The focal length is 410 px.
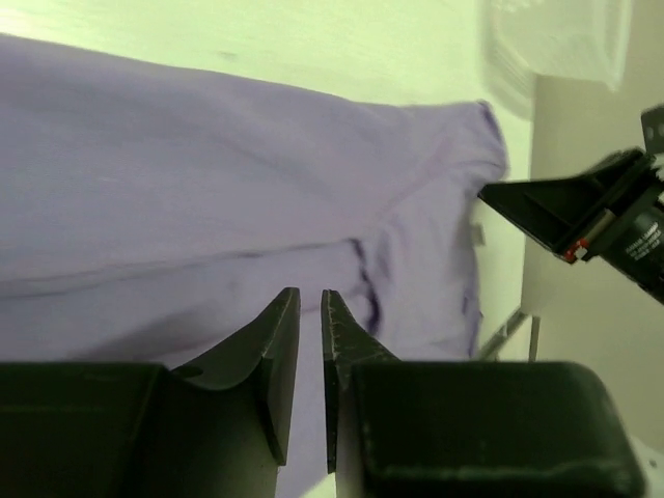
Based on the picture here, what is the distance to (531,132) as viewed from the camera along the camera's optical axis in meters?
0.61

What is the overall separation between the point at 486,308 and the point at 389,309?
265 millimetres

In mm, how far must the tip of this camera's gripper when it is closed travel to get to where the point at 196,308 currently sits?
65

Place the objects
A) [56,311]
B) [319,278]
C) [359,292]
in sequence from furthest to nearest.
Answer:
[359,292] > [319,278] > [56,311]

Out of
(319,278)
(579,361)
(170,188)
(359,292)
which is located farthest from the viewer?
(579,361)

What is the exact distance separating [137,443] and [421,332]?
370 millimetres

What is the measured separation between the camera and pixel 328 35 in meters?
0.23

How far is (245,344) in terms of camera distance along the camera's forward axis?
0.301 feet

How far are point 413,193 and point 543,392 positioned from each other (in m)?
0.31

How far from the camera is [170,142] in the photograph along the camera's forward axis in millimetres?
166

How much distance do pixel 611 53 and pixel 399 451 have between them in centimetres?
61.5

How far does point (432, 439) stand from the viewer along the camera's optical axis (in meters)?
0.03

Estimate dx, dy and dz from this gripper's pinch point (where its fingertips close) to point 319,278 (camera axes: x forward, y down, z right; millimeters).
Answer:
(103, -1, 2)

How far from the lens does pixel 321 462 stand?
281 mm

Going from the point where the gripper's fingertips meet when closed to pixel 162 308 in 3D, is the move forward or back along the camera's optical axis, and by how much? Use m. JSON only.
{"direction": "forward", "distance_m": 0.023}

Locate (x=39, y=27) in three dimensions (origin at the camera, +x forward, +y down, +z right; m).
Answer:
(0.127, -0.071, -0.090)

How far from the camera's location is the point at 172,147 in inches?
6.57

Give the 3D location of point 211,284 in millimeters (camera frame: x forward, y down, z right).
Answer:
(190, 15, -53)

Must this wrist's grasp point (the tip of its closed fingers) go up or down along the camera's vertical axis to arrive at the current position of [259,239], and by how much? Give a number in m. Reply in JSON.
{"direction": "up", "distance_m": 0.024}

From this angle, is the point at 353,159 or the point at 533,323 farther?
the point at 533,323

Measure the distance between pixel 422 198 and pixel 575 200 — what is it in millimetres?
132

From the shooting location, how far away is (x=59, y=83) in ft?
0.44

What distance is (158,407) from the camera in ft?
0.13

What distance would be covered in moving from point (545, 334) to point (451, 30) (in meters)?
0.58

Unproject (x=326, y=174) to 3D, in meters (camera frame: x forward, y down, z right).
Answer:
(0.243, -0.047, 0.001)

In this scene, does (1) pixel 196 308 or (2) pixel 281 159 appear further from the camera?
(2) pixel 281 159

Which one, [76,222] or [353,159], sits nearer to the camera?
[76,222]
